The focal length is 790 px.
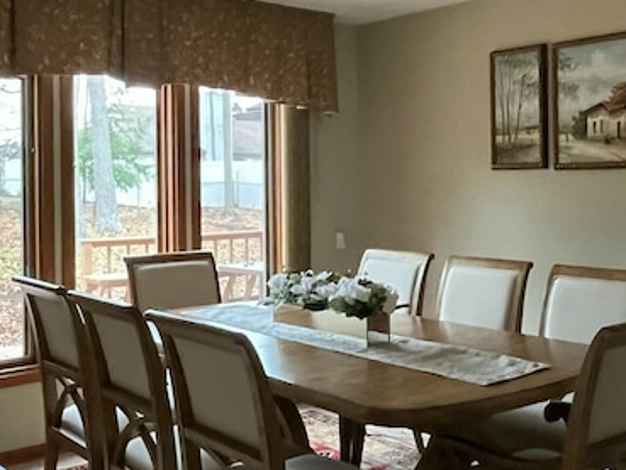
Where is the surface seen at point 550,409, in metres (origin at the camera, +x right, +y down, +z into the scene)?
(0.80, 0.58, 2.68)

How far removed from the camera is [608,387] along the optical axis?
203 cm

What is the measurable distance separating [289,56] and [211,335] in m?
2.95

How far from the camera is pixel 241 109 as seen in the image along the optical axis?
4.83m

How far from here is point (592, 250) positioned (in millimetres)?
4027

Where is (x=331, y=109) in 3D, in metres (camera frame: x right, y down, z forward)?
(0.12, -0.79, 4.97)

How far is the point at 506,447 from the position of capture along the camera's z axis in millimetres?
2782

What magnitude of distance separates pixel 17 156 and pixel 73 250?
1.78ft

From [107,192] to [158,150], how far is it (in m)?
0.39

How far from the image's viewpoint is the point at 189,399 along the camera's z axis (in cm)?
234

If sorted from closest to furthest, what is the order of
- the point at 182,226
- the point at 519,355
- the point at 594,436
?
the point at 594,436 < the point at 519,355 < the point at 182,226

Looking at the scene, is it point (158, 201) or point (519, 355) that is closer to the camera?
point (519, 355)

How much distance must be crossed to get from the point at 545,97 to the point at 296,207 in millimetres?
1633

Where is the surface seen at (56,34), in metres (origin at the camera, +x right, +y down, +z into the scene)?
(-1.23, -0.96, 3.82)

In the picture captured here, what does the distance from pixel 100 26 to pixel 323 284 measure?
6.20 ft

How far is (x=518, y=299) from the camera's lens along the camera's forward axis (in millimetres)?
3374

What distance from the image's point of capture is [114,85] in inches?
167

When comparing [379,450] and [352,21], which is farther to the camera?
[352,21]

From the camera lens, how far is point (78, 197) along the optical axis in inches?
165

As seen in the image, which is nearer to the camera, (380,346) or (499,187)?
(380,346)

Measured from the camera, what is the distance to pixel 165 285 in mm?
3938

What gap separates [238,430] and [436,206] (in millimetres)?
2926

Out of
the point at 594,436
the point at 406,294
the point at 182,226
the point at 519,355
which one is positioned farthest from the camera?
the point at 182,226
